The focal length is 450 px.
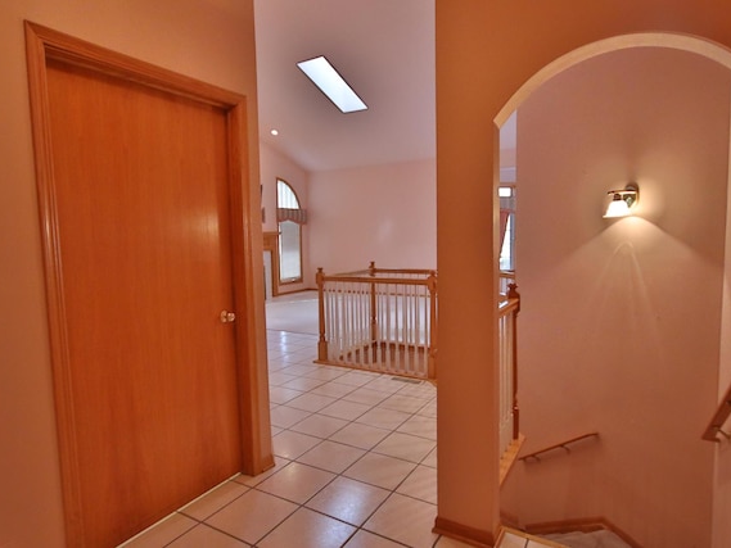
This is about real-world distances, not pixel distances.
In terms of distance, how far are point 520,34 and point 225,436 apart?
2.39 meters

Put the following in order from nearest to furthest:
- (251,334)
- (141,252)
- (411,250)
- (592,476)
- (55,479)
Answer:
(55,479) → (141,252) → (251,334) → (592,476) → (411,250)

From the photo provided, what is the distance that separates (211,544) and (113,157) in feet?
5.74

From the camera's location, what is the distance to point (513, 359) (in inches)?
112

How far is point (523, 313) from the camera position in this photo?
13.2 feet

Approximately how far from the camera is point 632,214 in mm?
3292

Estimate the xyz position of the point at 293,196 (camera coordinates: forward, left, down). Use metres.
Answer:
(11.39, 1.85, -1.97)

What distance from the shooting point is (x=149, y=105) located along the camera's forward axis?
2041 mm

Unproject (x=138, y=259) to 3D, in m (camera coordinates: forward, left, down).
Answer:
(2.01, 1.03, -0.06)

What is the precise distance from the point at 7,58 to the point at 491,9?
5.75 ft

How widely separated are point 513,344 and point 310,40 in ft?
17.9

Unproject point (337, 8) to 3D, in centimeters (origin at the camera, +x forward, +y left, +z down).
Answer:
(556, 36, -331)

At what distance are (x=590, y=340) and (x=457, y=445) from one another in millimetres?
2095

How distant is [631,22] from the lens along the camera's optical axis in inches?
61.5

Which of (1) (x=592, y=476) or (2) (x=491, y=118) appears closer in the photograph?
(2) (x=491, y=118)

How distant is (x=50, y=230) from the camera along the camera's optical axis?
62.7 inches

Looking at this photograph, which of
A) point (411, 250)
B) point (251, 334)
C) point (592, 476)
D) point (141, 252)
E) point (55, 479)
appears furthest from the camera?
point (411, 250)

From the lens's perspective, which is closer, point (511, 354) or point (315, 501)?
point (315, 501)

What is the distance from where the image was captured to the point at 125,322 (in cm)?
196

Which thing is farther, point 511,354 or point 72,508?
point 511,354

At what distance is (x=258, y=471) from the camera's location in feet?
8.28

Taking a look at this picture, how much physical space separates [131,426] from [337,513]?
3.46 ft

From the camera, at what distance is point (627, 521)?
346 centimetres
